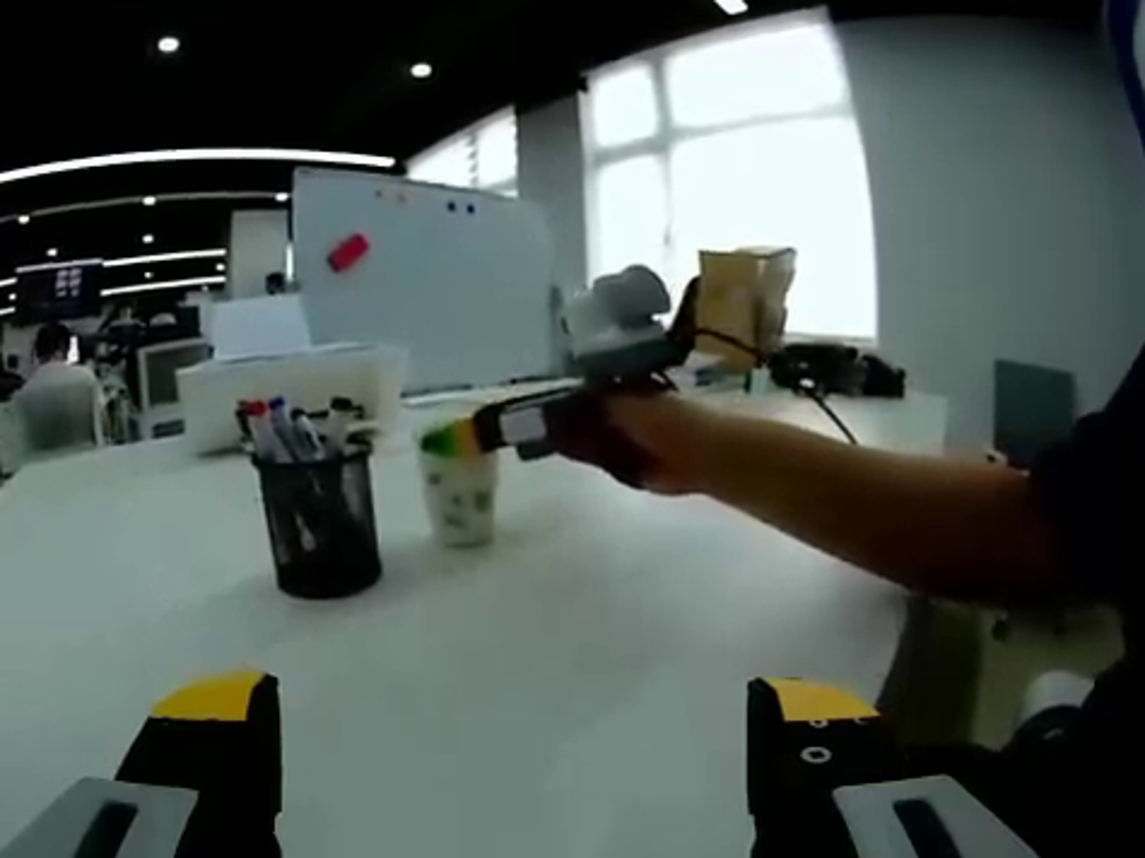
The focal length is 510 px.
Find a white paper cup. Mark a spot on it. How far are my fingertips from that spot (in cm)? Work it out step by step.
Where the fingertips would meet: pixel (492, 643), depth ≈ 12.4 cm
White paper cup: pixel (461, 483), depth ≈ 39.4 cm
Ahead = object depth - fingertip depth = 39.4 - 12.4 = 27.0 cm
Right of the fingertips ≈ -2.9 cm
Down from the fingertips ≈ -2.3 cm
Total distance = √(ahead² + right² + down²) = √(27.0² + (-2.9)² + (-2.3)²) = 27.3 cm
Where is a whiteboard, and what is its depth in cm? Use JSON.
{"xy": [454, 275], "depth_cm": 140.2}
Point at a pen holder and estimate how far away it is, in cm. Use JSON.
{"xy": [321, 519], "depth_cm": 31.7}
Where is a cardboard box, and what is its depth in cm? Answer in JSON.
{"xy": [743, 283], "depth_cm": 146.7}
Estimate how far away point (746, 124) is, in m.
2.00
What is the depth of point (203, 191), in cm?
409.3
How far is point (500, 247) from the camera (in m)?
1.49
